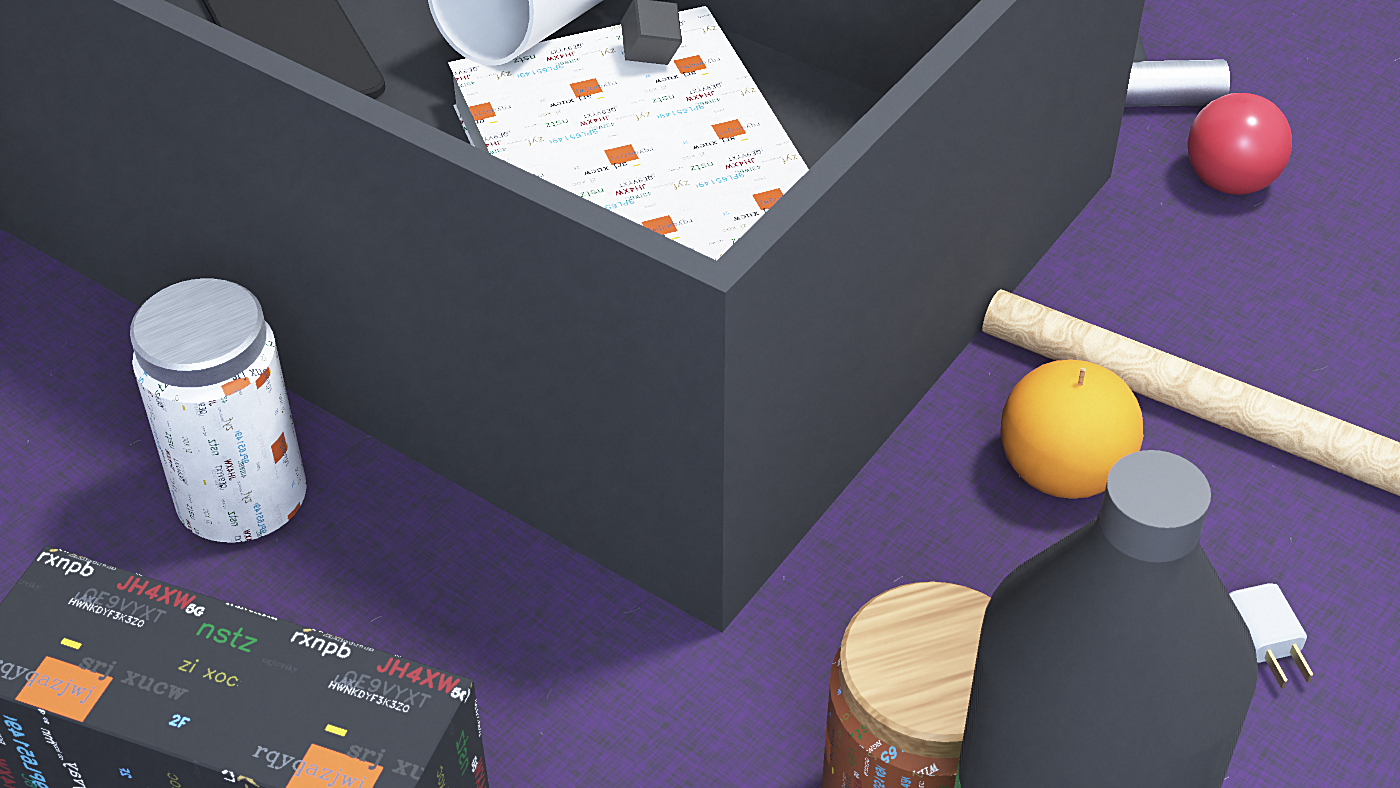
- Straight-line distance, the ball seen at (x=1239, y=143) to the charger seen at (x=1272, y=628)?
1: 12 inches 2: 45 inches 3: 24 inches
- 1
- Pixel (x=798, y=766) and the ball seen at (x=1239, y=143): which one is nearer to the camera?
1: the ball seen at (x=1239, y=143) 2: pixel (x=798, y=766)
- 2
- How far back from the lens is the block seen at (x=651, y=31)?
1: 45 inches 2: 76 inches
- 1
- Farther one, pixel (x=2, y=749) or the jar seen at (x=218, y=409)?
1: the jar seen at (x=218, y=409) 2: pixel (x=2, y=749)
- 1
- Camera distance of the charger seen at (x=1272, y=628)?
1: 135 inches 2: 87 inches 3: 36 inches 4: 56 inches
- 3
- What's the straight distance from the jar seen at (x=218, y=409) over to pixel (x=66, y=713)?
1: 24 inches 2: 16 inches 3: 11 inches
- 3
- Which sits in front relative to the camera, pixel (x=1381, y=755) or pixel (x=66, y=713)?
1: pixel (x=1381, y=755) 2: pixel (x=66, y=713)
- 2
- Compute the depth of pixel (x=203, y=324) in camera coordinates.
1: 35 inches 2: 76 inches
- 1
